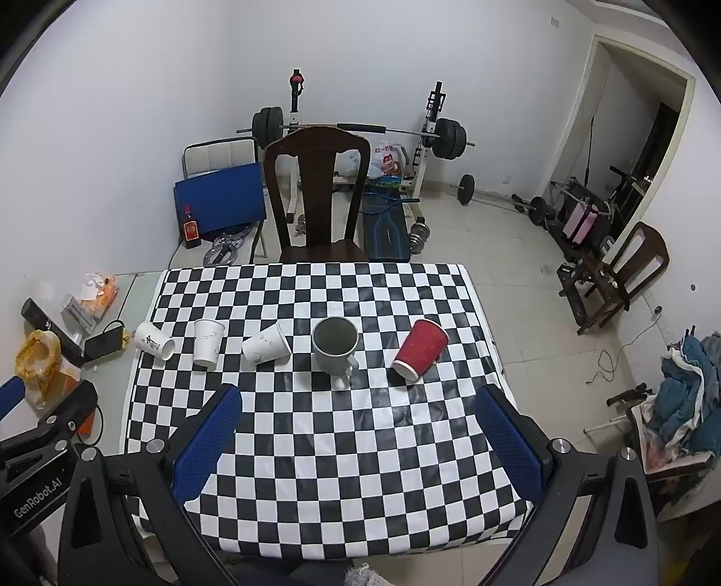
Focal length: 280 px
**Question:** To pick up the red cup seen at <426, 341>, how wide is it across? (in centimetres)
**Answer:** ~7.4 centimetres.

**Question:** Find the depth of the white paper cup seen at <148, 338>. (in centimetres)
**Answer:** ~49.9 centimetres.

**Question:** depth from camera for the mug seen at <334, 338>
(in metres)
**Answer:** ~0.555 metres.

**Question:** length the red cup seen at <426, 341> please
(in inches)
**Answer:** ~5.0 inches.

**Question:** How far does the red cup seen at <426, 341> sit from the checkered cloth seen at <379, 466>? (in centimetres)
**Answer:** ~26.8 centimetres.

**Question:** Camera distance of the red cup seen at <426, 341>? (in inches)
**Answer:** ~21.7 inches.

